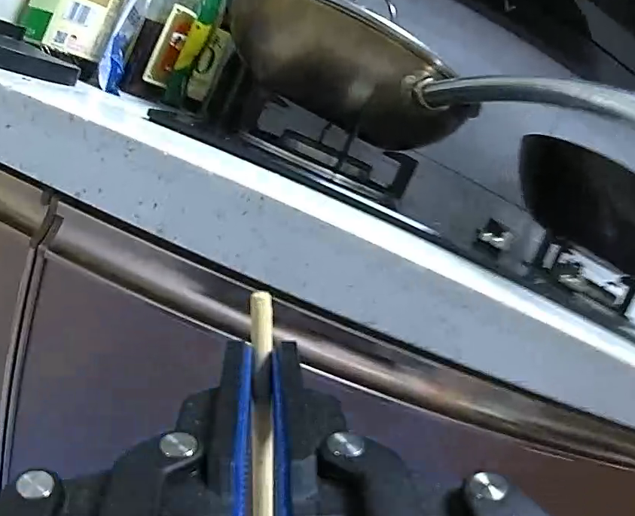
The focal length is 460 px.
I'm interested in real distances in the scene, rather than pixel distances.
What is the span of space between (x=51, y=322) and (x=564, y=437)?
0.343m

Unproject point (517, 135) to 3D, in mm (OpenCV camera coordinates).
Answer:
(373, -219, 778)

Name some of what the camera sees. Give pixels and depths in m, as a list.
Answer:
- chopstick (264, 479): 0.120 m

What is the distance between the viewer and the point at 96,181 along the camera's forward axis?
0.700 ft

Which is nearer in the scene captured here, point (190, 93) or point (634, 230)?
point (634, 230)

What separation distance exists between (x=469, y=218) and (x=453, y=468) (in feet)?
2.017

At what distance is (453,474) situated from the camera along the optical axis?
276 mm

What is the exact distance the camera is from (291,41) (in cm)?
41.6

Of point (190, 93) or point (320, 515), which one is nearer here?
point (320, 515)

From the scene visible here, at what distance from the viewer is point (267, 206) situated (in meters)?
0.218

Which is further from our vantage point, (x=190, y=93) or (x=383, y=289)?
(x=190, y=93)

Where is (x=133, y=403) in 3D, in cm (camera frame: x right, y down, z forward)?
(-10.9, 9.0, 25.6)

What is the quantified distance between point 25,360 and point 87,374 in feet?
0.149

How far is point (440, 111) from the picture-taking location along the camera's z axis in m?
0.436

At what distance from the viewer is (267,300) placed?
12.7cm

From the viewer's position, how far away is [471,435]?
0.876 feet

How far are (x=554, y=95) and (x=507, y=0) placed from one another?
19.70 inches

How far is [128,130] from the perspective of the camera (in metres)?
0.215
